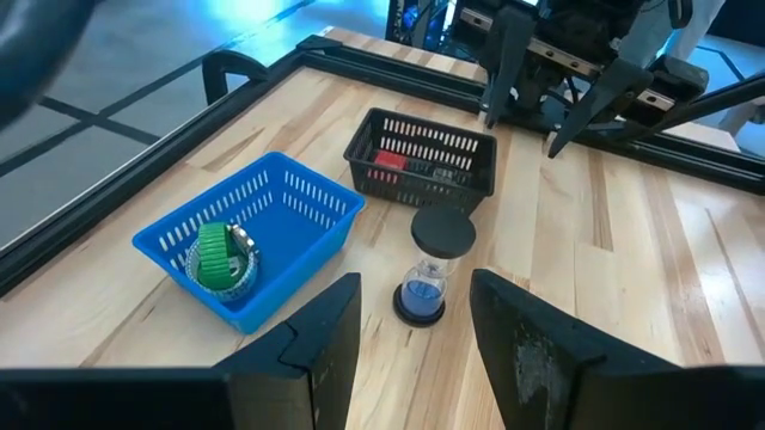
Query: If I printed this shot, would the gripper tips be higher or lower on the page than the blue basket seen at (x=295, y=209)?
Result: lower
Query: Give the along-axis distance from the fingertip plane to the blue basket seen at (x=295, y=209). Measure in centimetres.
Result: 27.9 cm
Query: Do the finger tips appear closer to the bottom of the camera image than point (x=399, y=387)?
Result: no
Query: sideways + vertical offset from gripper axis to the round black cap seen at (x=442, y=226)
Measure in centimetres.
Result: right by 3.0 cm; down by 4.3 cm
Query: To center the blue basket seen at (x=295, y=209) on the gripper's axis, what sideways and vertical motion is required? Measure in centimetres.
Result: left by 10.2 cm; down by 7.1 cm
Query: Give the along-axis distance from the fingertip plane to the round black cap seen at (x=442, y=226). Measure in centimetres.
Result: 16.0 cm
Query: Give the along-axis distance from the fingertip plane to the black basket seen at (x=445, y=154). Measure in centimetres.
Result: 37.8 cm
